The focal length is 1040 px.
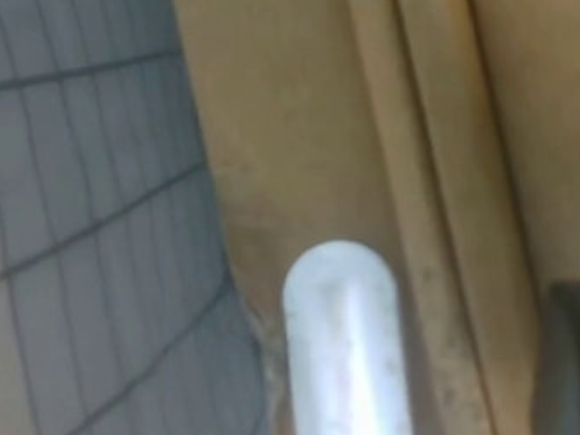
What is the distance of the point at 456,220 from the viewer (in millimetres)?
126

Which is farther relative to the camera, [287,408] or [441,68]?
[287,408]

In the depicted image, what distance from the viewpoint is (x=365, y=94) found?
5.11 inches

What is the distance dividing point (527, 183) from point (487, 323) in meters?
0.018

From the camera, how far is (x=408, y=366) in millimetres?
135

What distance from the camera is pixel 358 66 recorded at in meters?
0.129

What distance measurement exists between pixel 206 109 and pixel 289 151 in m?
0.013

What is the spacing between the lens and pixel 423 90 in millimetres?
124

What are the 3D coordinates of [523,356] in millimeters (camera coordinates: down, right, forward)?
(17, 28, 128)

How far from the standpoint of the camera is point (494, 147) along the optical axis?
12.5cm

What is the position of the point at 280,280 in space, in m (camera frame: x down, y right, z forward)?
(0.008, -0.001, 0.140)

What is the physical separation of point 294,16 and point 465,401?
53 mm

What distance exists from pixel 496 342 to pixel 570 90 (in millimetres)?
31

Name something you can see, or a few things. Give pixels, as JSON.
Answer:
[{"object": "window", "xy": [14, 170]}]

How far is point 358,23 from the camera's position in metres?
0.126

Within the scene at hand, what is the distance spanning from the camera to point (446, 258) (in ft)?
0.420
